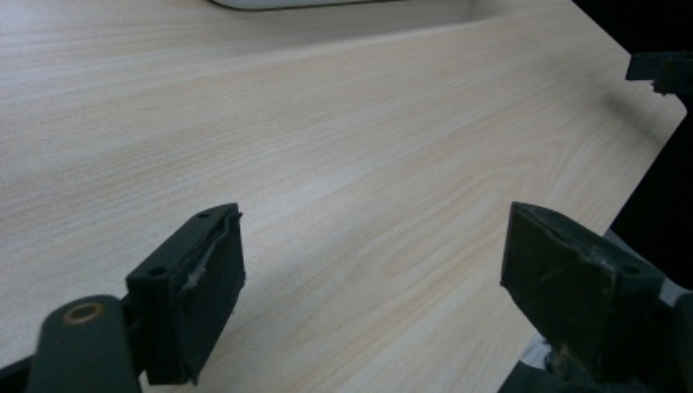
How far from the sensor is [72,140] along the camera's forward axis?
13.3 cm

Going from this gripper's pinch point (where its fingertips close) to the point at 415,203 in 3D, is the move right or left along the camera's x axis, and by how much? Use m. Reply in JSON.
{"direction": "right", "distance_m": 0.027}

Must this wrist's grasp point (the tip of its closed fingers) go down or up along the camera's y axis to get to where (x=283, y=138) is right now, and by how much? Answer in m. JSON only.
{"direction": "up", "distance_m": 0.036}

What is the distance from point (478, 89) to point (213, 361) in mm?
250

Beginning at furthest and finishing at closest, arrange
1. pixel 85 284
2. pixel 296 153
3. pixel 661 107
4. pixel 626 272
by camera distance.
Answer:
pixel 661 107
pixel 296 153
pixel 85 284
pixel 626 272

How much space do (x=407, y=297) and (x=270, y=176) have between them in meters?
0.08

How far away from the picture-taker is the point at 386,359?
0.14 metres

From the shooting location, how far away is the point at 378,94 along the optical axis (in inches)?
8.63

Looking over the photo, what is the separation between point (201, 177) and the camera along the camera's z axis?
14.6 cm

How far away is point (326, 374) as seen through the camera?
0.13 metres

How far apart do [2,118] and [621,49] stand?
62.6 cm

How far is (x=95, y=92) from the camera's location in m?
0.15

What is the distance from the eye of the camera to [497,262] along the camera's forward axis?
18.8 centimetres

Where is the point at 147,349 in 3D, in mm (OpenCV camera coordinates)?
(-36, 28, 65)

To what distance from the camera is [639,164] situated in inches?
12.51

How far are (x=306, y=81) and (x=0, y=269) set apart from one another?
0.497 ft

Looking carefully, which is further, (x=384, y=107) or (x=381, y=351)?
(x=384, y=107)

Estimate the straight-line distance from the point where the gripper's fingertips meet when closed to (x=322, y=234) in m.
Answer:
0.05

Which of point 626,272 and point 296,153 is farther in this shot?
point 296,153

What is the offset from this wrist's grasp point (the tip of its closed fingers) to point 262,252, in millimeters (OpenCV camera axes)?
(-43, 15, 27)

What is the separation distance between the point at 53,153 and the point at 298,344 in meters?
0.11

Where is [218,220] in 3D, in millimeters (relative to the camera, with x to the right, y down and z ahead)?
(-30, 6, 84)

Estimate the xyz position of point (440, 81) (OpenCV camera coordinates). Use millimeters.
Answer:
(67, -83, 255)

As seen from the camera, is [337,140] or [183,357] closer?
[183,357]

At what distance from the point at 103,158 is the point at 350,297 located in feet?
0.36

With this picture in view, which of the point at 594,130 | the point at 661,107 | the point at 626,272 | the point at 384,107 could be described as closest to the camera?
the point at 626,272

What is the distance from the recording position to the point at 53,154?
0.420 feet
